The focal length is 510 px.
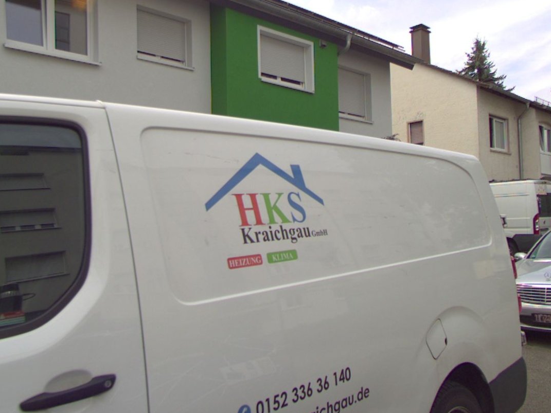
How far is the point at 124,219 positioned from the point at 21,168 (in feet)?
1.18

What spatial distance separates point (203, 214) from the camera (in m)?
1.93

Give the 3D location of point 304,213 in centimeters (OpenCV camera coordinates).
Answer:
(11, 3, 214)

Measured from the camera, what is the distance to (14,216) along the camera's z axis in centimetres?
125

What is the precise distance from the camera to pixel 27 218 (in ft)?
4.23

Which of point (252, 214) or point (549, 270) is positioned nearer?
point (252, 214)

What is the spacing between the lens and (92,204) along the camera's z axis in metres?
1.38

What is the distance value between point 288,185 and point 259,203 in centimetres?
12

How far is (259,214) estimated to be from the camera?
207 centimetres

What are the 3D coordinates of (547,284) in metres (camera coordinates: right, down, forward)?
(3.25, 0.90, 6.47)

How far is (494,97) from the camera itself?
20886 millimetres

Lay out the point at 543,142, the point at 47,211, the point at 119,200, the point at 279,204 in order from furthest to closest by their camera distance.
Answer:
the point at 543,142
the point at 279,204
the point at 119,200
the point at 47,211

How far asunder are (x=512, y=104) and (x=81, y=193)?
23.6 meters

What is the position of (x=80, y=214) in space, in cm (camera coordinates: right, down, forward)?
(-61, 2, 154)

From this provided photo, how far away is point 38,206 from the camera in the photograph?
4.21ft

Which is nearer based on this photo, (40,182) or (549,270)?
(40,182)

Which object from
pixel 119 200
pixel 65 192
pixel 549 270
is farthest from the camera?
pixel 549 270

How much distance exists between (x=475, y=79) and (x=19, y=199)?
21179 mm

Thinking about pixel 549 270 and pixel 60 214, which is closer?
pixel 60 214

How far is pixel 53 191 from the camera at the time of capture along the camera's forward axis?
1.32m

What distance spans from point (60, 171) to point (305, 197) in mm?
998

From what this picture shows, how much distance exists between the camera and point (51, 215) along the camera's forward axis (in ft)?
4.32

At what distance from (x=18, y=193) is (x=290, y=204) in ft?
2.92
